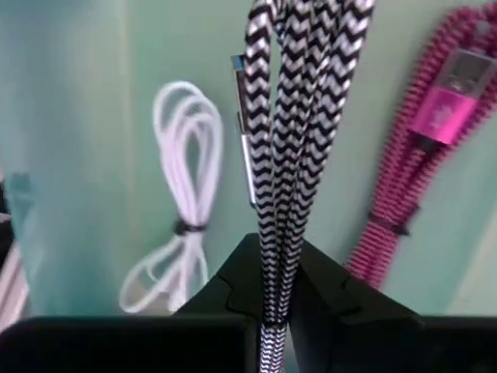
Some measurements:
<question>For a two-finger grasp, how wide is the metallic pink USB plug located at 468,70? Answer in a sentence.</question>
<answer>The estimated width of the metallic pink USB plug located at 468,70 is 1.4 cm.</answer>
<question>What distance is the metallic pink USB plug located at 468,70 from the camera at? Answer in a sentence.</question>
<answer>The metallic pink USB plug located at 468,70 has a depth from the camera of 10.7 cm.</answer>
